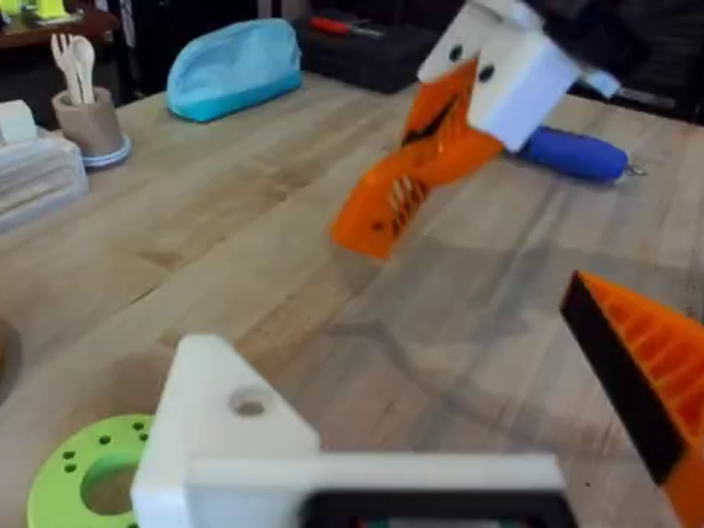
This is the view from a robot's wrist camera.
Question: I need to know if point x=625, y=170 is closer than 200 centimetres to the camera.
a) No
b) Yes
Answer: b) Yes

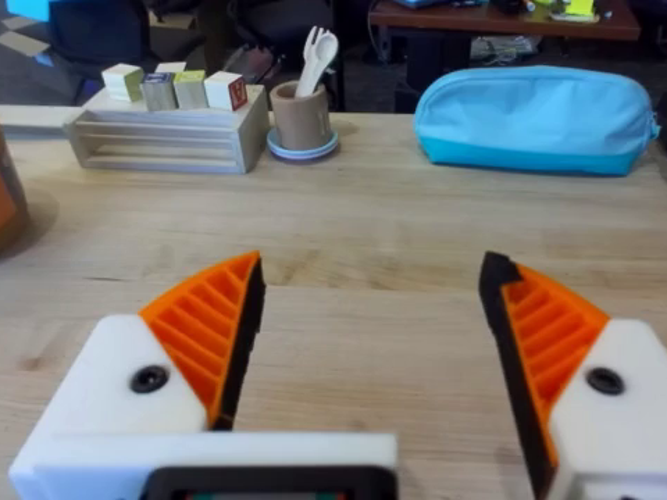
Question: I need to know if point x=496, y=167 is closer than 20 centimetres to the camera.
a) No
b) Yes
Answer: a) No

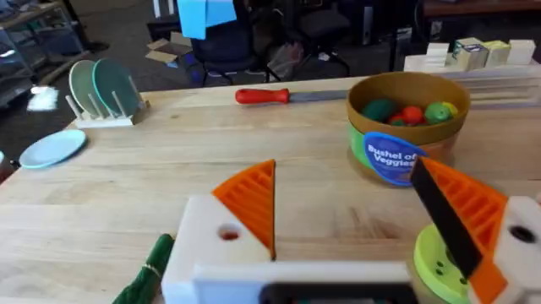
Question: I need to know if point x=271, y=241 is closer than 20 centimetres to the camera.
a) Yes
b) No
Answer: a) Yes

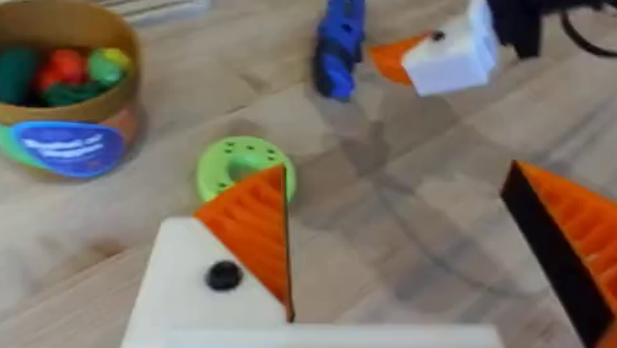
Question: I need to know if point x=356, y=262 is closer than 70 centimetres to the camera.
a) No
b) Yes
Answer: b) Yes

